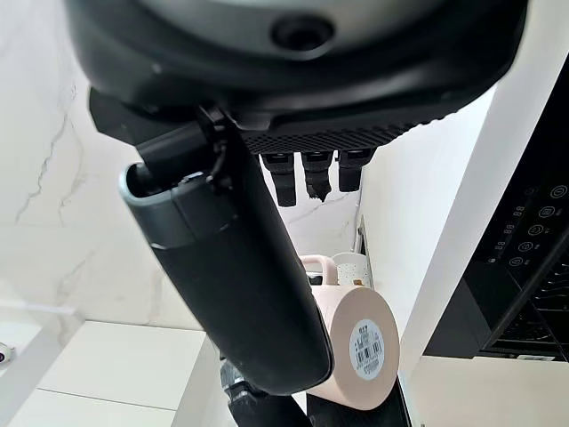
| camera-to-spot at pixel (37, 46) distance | 67 cm |
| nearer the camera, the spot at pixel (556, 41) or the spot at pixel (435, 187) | the spot at pixel (556, 41) |
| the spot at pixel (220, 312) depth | 7 cm |
